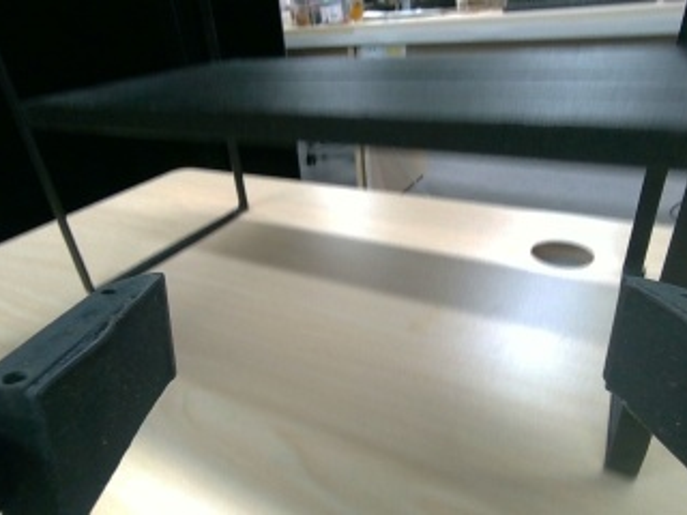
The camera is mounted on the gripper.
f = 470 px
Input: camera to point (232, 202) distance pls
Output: 655mm
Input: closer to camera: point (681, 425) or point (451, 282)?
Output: point (681, 425)
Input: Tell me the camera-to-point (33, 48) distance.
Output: 1136mm
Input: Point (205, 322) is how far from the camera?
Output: 407mm
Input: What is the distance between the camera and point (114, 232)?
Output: 598mm
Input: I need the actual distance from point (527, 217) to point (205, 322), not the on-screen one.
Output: 374mm
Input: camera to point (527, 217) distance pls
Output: 541mm
